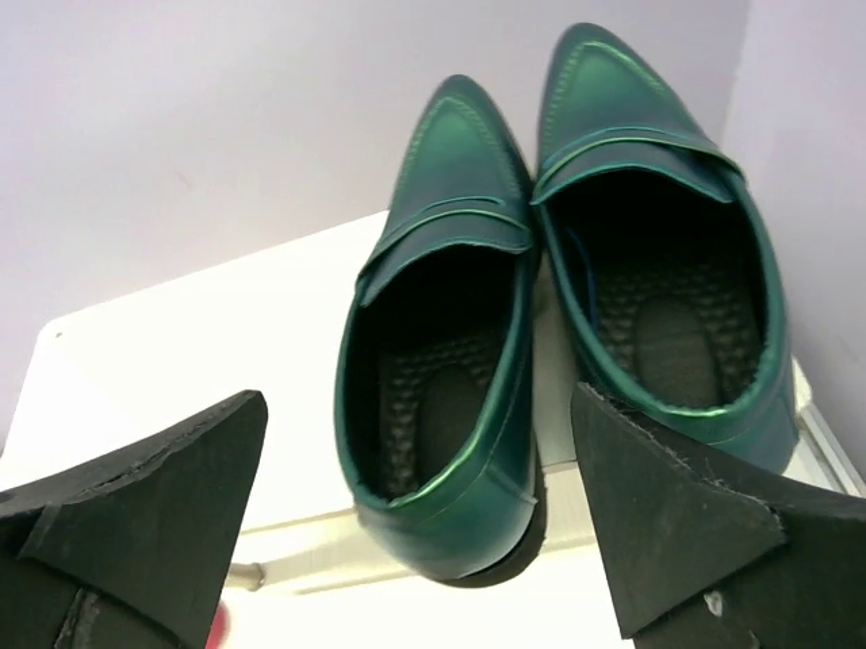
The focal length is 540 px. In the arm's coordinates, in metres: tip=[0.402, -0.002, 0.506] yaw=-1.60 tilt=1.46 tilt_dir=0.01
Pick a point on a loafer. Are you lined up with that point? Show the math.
Loafer: pixel (663, 260)
Going straight down, the gripper lands at: (455, 444)
Gap right in the picture ≈ 0.090 m
Gap up in the picture ≈ 0.101 m
Picture right, in the arm's axes = (cos(yaw), sin(yaw)) = (cos(-1.60), sin(-1.60)) = (-0.029, -1.000)
Picture up, in the arm's axes = (-sin(yaw), cos(yaw)) = (1.000, -0.029)
Move = gap right * picture right + gap up * picture up = 0.090 * (-0.029, -1.000) + 0.101 * (1.000, -0.029) = (0.098, -0.093) m
New position = tip + move = (0.402, -0.002) + (0.098, -0.093) = (0.500, -0.095) m
Length of the move = sqrt(0.098^2 + (-0.093)^2) = 0.135 m
Lined up (within 0.02 m)? 0.135 >= 0.02, so no
